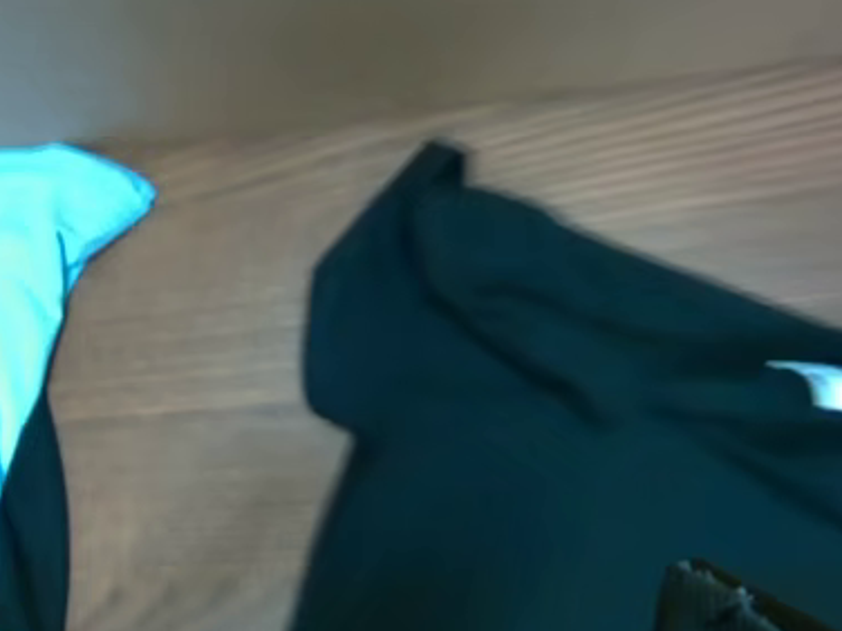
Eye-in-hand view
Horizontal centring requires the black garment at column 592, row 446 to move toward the left.
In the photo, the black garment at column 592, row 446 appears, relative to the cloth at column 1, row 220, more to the right.
